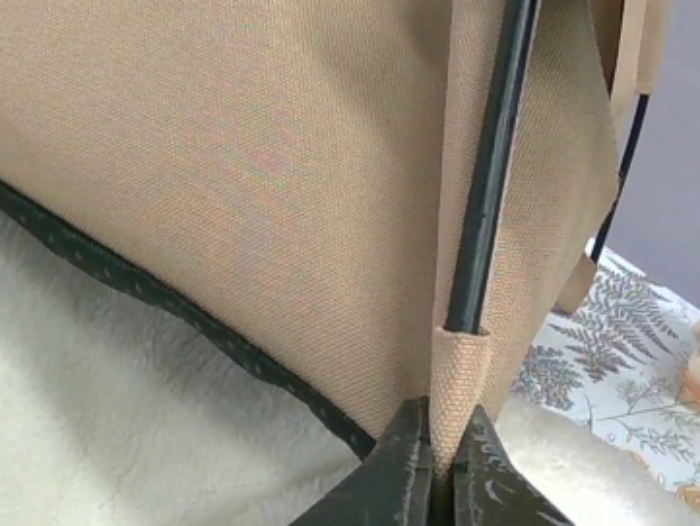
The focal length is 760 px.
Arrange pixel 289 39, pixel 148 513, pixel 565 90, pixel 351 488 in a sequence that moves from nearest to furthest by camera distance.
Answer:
1. pixel 351 488
2. pixel 565 90
3. pixel 289 39
4. pixel 148 513

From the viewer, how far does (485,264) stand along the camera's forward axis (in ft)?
0.438

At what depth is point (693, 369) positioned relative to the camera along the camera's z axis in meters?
0.449

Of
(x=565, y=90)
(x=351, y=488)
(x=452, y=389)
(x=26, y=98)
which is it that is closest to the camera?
(x=351, y=488)

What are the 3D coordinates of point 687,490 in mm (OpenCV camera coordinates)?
(183, 123, 382)

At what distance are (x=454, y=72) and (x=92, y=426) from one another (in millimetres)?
151

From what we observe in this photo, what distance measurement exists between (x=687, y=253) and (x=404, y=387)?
53.0 centimetres

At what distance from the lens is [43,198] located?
0.205m

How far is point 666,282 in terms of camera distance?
1.934ft

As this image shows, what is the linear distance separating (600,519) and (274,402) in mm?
109

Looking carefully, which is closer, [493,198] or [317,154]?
[493,198]

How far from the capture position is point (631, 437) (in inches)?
16.03

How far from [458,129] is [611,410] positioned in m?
0.328

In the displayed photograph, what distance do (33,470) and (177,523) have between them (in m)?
0.041

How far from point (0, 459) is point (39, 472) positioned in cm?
1.1

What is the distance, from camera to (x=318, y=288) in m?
0.162

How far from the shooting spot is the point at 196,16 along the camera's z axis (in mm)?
187

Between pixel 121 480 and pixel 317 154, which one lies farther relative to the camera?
pixel 121 480

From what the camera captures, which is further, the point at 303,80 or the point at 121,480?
the point at 121,480

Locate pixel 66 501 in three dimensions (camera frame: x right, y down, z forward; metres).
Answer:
(-0.079, 0.068, 0.219)

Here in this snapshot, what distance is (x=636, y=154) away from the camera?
614 mm

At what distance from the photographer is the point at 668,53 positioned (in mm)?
577

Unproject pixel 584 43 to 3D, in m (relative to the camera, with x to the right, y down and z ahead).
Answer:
(0.050, -0.047, 0.159)
